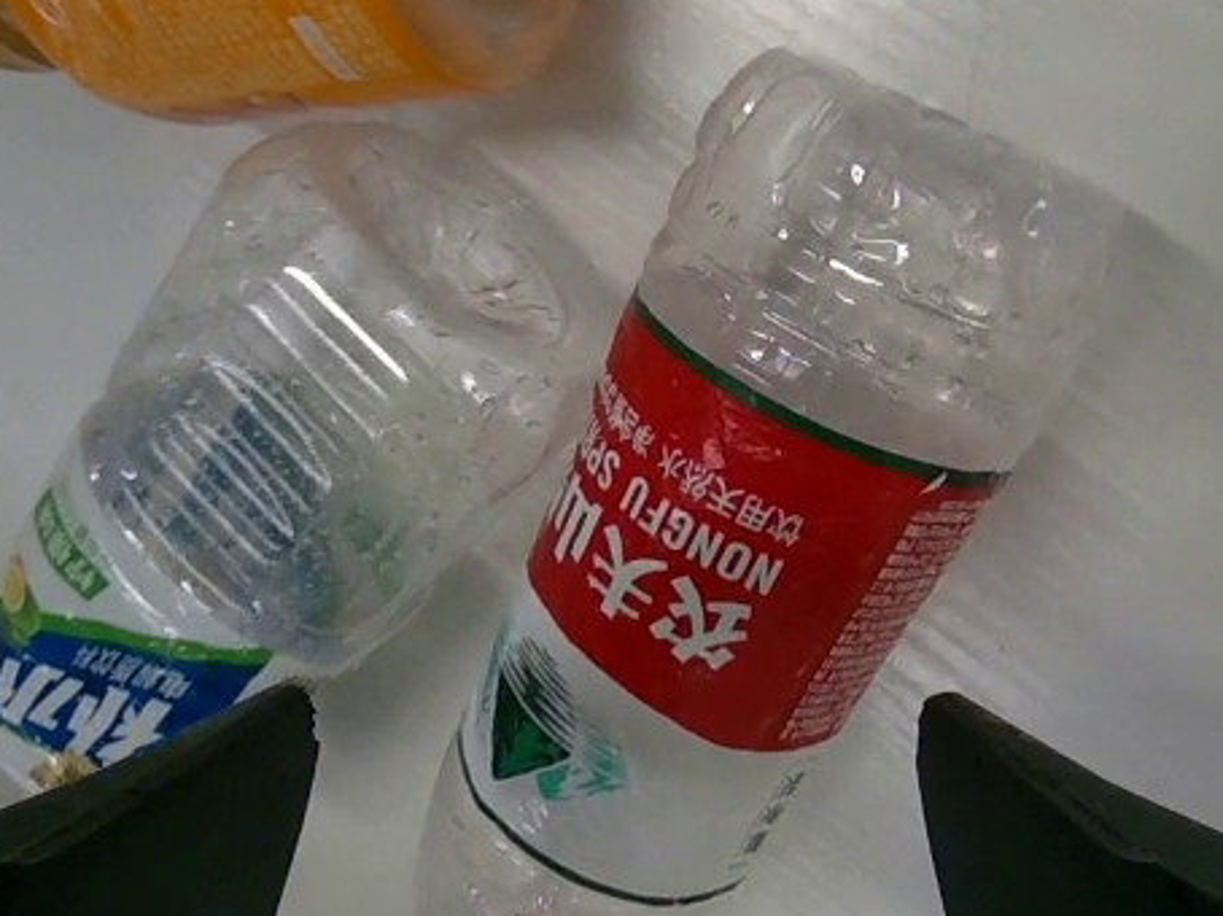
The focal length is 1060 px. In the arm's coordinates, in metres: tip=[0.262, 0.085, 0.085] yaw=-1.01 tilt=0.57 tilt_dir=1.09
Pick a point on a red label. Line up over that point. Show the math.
Red label: pixel (731, 556)
Going straight down, the gripper lands at: (637, 676)
Gap right in the image ≈ 0.013 m
Gap up in the image ≈ 0.021 m
Image right, in the arm's axes = (cos(yaw), sin(yaw)) = (cos(-1.01), sin(-1.01)) = (0.532, -0.847)
Image up, in the arm's axes = (-sin(yaw), cos(yaw)) = (0.847, 0.532)
Move = gap right * image right + gap up * image up = 0.013 * (0.532, -0.847) + 0.021 * (0.847, 0.532) = (0.025, 0.000) m
New position = tip + move = (0.262, 0.085) + (0.025, 0.000) = (0.287, 0.085) m
Distance to move = sqrt(0.025^2 + 0.000^2) = 0.025 m
Already lined up (within 0.02 m)? 0.025 >= 0.02, so no
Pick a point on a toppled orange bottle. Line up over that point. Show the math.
Toppled orange bottle: pixel (171, 25)
Going straight down, the gripper lands at: (637, 676)
Gap right in the image ≈ -0.072 m
Gap up in the image ≈ 0.091 m
Image right, in the arm's axes = (cos(yaw), sin(yaw)) = (cos(-1.01), sin(-1.01)) = (0.532, -0.847)
Image up, in the arm's axes = (-sin(yaw), cos(yaw)) = (0.847, 0.532)
Move = gap right * image right + gap up * image up = -0.072 * (0.532, -0.847) + 0.091 * (0.847, 0.532) = (0.039, 0.109) m
New position = tip + move = (0.262, 0.085) + (0.039, 0.109) = (0.301, 0.194) m
Distance to move = sqrt(0.039^2 + 0.109^2) = 0.116 m
Already lined up (within 0.02 m)? 0.116 >= 0.02, so no
